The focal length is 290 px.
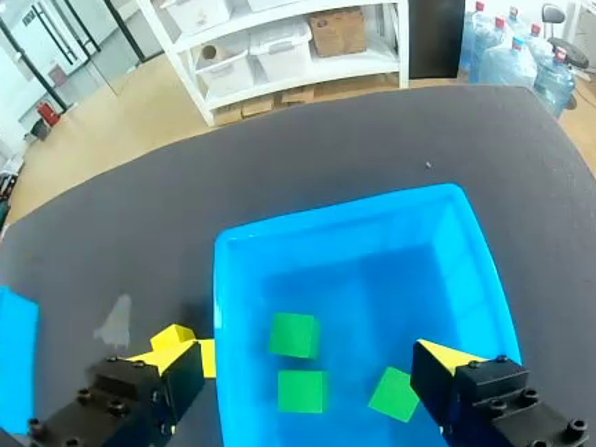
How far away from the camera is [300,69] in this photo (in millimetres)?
1317

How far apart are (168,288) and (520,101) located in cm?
48.8

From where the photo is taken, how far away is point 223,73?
1303 mm

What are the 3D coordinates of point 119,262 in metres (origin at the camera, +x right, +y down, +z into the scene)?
(-0.221, 0.043, 0.308)

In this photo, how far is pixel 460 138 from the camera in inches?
10.72

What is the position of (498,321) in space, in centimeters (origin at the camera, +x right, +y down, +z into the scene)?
(11.1, 5.3, 12.6)

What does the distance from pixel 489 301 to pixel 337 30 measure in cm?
152.1

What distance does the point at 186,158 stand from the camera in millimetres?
361

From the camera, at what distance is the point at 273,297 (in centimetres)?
23.2

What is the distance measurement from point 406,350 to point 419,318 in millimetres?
26

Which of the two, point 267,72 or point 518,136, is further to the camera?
point 267,72

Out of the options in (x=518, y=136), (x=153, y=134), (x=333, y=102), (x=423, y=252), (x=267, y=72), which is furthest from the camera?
(x=153, y=134)

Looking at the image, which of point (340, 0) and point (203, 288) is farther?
point (340, 0)

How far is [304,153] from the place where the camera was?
31.1cm

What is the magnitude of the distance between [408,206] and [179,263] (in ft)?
0.739

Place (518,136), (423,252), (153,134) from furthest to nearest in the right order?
(153,134) → (518,136) → (423,252)

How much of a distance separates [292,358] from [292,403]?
0.151ft

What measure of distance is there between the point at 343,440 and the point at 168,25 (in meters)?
1.639

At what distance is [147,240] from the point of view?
31.0cm

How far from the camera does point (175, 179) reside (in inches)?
13.67

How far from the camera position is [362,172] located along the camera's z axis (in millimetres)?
280

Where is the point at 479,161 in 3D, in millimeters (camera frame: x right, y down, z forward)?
(184, -67, 252)

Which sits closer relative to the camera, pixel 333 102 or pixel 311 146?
pixel 311 146
